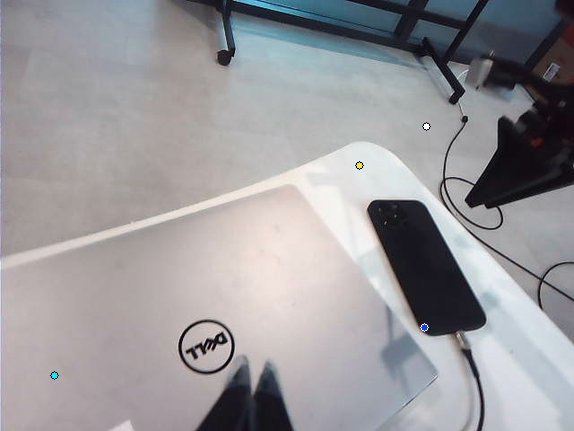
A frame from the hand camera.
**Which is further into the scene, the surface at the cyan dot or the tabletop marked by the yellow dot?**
I'd go with the tabletop marked by the yellow dot.

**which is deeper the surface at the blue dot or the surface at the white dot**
I think the surface at the white dot.

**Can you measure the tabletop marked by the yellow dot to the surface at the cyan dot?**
About 39.0 cm.

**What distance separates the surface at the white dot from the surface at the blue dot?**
Around 182.2 cm.

